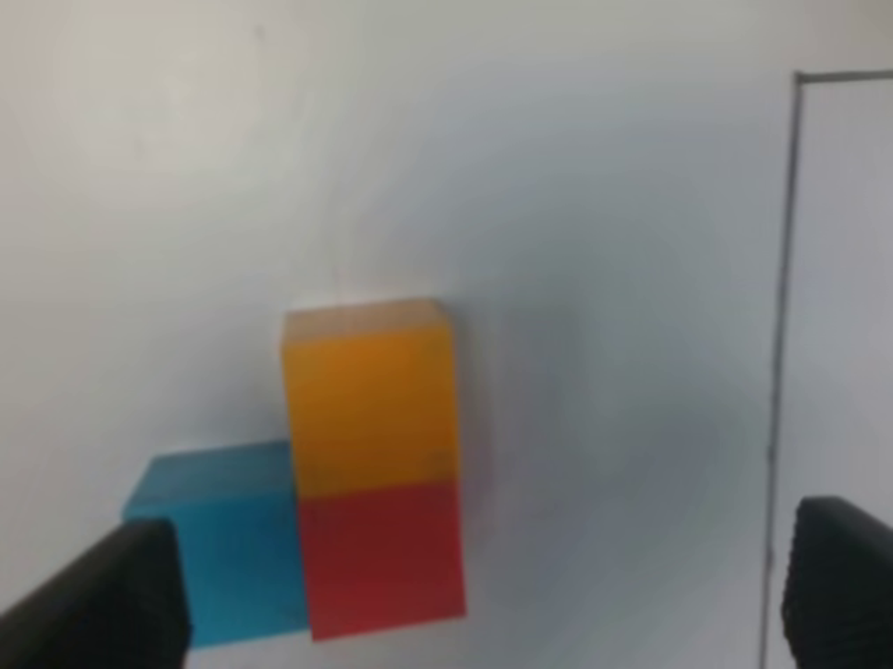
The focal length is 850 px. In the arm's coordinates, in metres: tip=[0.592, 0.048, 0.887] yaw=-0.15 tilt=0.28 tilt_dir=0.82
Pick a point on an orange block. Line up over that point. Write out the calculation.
Orange block: at (370, 377)
Where the gripper would land: (393, 404)
Gap right in the image: about -0.006 m
Gap up in the image: about 0.007 m
Image right, in the arm's axes = (cos(yaw), sin(yaw)) = (cos(-0.15), sin(-0.15)) = (0.989, -0.149)
Image up, in the arm's axes = (-sin(yaw), cos(yaw)) = (0.149, 0.989)
Move = gap right * image right + gap up * image up = -0.006 * (0.989, -0.149) + 0.007 * (0.149, 0.989) = (-0.005, 0.008) m
Target = tip + move = (0.592, 0.048) + (-0.005, 0.008) = (0.587, 0.056) m
Length of the move = sqrt((-0.005)^2 + 0.008^2) = 0.009 m
Lined up before the move (within 0.02 m)? 0.009 < 0.02, so yes
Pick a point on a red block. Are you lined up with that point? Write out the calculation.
Red block: at (383, 549)
Where the gripper would land: (393, 404)
Gap right in the image: about -0.003 m
Gap up in the image: about -0.036 m
Image right, in the arm's axes = (cos(yaw), sin(yaw)) = (cos(-0.15), sin(-0.15)) = (0.989, -0.149)
Image up, in the arm's axes = (-sin(yaw), cos(yaw)) = (0.149, 0.989)
Move = gap right * image right + gap up * image up = -0.003 * (0.989, -0.149) + (-0.036) * (0.149, 0.989) = (-0.008, -0.035) m
Target = tip + move = (0.592, 0.048) + (-0.008, -0.035) = (0.584, 0.013) m
Length of the move = sqrt((-0.008)^2 + (-0.035)^2) = 0.036 m
Lined up (within 0.02 m)? 0.036 >= 0.02, so no
